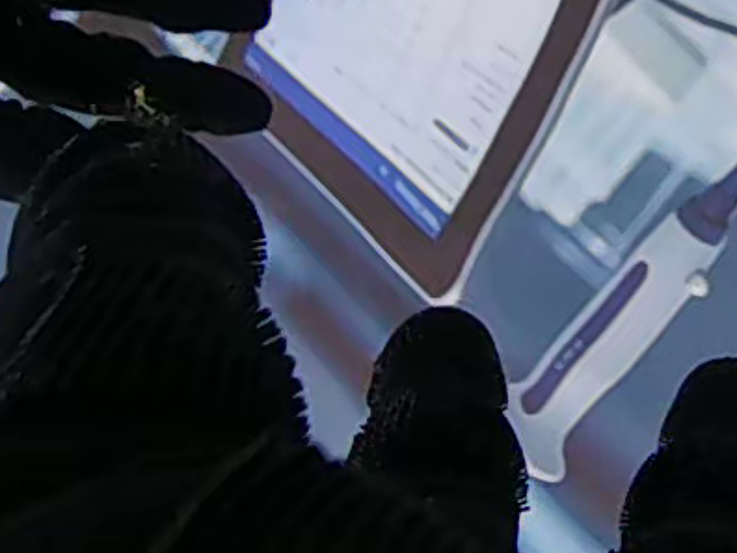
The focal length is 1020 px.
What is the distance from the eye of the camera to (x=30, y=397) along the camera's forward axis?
0.08 m

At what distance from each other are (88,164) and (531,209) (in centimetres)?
64.2

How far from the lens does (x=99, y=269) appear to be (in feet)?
0.28

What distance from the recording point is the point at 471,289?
0.74 meters

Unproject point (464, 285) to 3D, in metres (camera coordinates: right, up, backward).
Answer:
(0.069, -0.006, -0.741)

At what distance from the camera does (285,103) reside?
89.7 centimetres

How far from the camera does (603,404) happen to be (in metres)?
0.65

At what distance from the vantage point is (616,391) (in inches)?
25.46

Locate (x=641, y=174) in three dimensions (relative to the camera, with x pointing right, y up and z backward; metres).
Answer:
(0.184, 0.068, -0.679)

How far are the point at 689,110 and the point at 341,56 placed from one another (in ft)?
1.06

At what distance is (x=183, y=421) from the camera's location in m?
0.08

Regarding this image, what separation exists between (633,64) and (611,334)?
19.8cm

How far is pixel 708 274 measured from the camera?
63.1cm

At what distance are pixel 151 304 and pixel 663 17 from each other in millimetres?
685

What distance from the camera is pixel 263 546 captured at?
0.06m

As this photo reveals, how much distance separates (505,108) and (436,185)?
77 millimetres

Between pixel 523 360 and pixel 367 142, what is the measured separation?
0.775 feet

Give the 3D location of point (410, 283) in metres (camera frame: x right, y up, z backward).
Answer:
(0.033, -0.004, -0.770)
